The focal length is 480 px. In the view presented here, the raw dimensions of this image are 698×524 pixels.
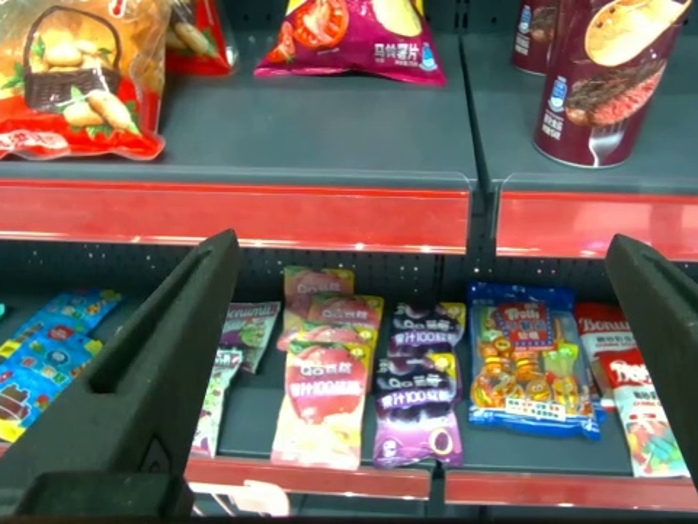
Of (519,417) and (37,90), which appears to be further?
(519,417)

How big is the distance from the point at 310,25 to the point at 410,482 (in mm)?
487

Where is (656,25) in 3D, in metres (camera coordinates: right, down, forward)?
(0.163, -0.126, 0.243)

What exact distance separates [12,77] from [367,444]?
1.556ft

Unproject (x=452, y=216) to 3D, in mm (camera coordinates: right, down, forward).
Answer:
(64, -28, 291)

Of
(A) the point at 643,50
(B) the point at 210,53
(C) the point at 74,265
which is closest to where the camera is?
(A) the point at 643,50

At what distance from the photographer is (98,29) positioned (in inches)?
13.14

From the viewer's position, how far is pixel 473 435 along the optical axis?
1.864ft

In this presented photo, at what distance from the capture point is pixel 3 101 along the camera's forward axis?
1.080 ft

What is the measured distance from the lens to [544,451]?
54.7cm

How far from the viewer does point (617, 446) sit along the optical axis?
0.544 meters

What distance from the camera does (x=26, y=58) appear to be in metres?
0.334

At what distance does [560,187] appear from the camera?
0.280 metres

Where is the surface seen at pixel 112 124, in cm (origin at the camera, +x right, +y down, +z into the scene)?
(-14.9, -8.7, 32.1)

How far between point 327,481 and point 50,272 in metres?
0.574

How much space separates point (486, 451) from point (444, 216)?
0.378 metres

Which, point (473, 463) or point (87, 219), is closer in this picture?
point (87, 219)

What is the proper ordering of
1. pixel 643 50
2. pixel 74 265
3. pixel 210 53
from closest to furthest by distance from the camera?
pixel 643 50 → pixel 210 53 → pixel 74 265

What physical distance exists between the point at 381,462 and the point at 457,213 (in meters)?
0.372

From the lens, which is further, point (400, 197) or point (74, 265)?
point (74, 265)

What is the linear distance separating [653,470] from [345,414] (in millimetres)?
362

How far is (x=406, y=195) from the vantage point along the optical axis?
0.291 m

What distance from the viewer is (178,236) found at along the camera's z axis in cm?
32.3
